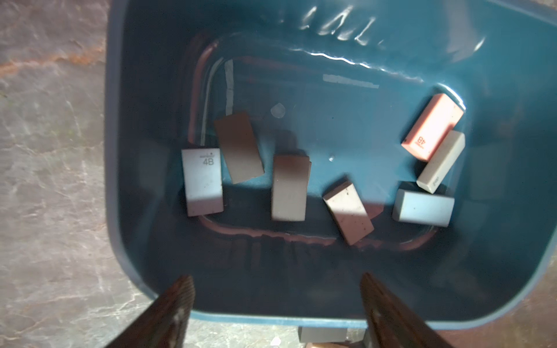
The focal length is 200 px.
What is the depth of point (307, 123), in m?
0.149
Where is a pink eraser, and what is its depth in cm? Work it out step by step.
Position in the image: (441, 114)
Opposite edges: (419, 117), (444, 136)
Apparent size = sqrt((444 - 419)^2 + (136 - 117)^2) = 31 px
True size: about 2.4 cm
Distance from the camera = focal length * true size / apparent size = 200 * 2.4 / 31 = 15.5 cm
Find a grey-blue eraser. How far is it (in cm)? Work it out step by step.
Position in the image: (420, 208)
Opposite edges: (394, 204), (451, 213)
Apparent size = sqrt((451 - 394)^2 + (213 - 204)^2) = 58 px
True size: about 4.8 cm
Distance from the camera = focal length * true size / apparent size = 200 * 4.8 / 58 = 16.6 cm
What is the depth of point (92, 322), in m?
0.163
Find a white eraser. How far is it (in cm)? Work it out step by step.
Position in the image: (200, 160)
Opposite edges: (200, 148), (206, 214)
Apparent size = sqrt((206 - 200)^2 + (214 - 148)^2) = 66 px
True size: about 4.4 cm
Distance from the camera = focal length * true size / apparent size = 200 * 4.4 / 66 = 13.3 cm
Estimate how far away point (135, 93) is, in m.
0.084
